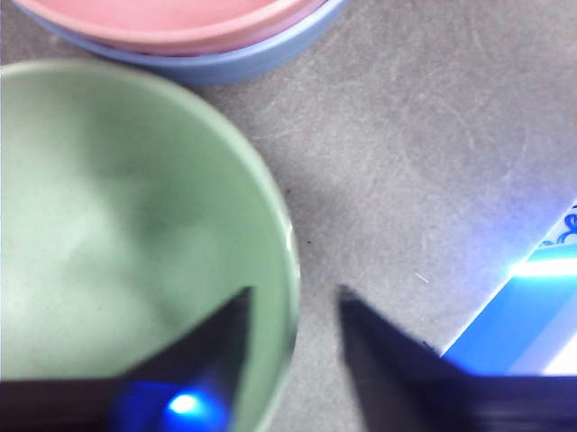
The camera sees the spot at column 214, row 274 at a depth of 18.9 centimeters.
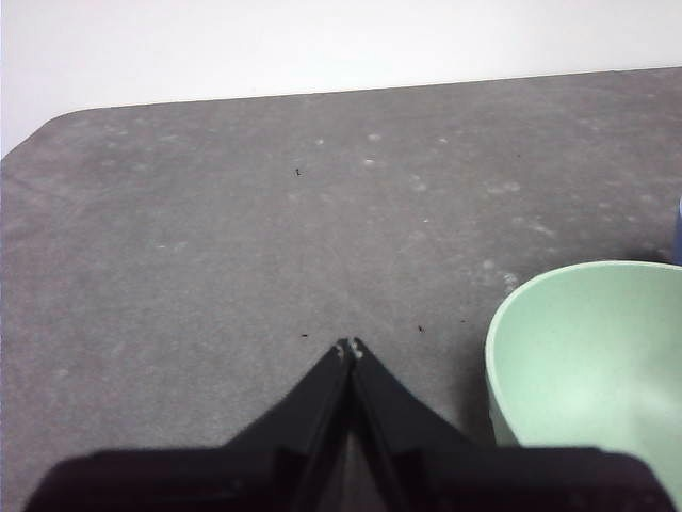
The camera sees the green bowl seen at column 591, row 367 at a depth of 24.8 centimeters.
